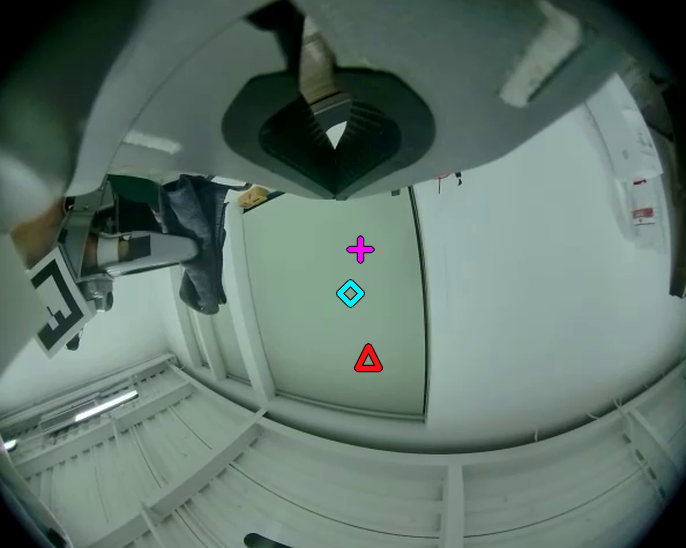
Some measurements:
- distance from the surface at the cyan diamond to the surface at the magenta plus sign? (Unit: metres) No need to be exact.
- Around 0.3 m.
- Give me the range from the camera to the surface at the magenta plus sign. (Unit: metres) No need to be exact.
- 1.2 m, roughly.
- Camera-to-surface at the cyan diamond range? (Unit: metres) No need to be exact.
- I'd estimate 1.2 m.
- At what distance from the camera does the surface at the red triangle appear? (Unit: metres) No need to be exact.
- 1.2 m.
